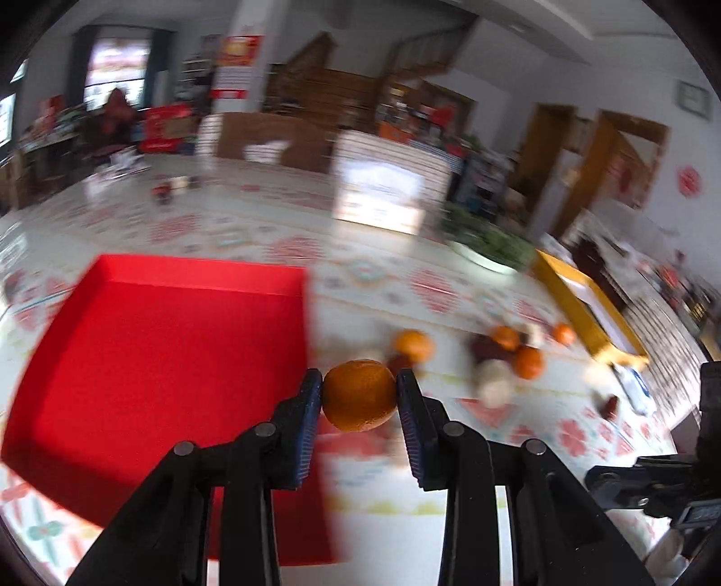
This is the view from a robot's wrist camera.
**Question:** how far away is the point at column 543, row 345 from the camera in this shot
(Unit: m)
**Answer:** About 0.330 m

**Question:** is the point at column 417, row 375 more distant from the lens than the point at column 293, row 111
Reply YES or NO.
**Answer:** NO

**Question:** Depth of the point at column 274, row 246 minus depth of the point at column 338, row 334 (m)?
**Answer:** About 0.086 m

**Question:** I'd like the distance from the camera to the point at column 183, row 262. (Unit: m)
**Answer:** About 0.224 m

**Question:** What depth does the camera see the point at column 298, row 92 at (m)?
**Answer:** About 3.123 m

